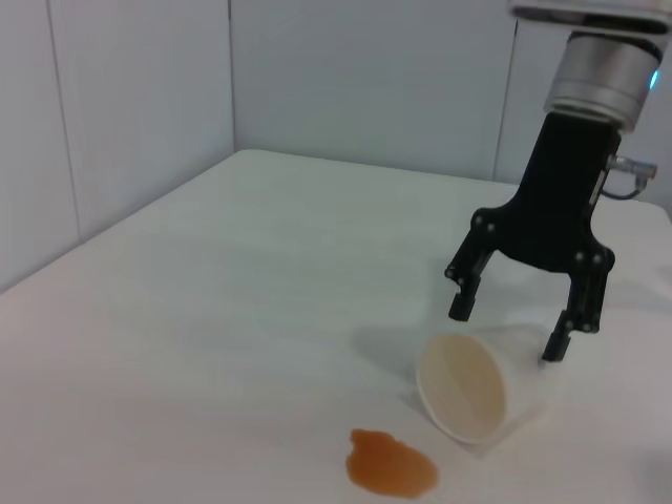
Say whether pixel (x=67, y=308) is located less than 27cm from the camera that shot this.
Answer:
Nope
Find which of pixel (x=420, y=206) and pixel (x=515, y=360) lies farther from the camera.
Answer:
Pixel (x=420, y=206)
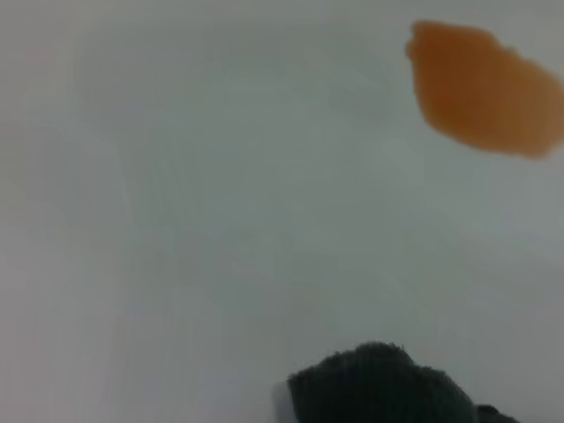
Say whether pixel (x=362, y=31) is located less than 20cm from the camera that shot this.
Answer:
Nope
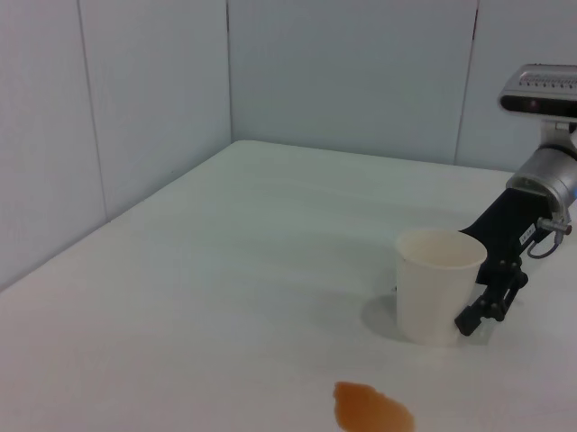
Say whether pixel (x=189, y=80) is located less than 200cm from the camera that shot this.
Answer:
Yep
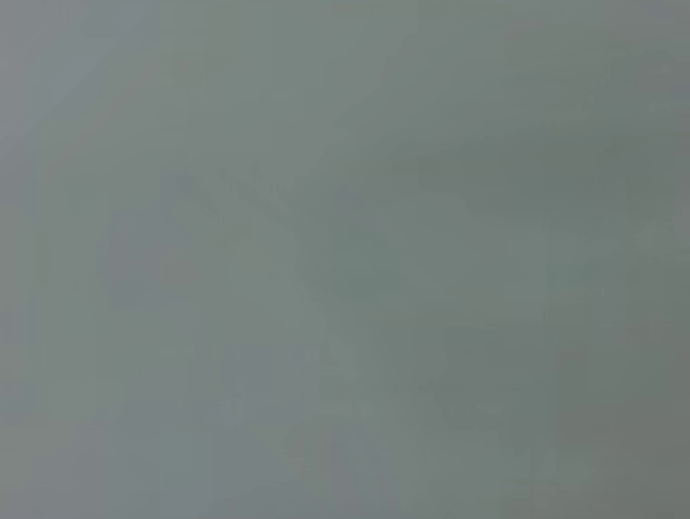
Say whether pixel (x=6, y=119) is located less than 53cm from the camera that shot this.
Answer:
Yep
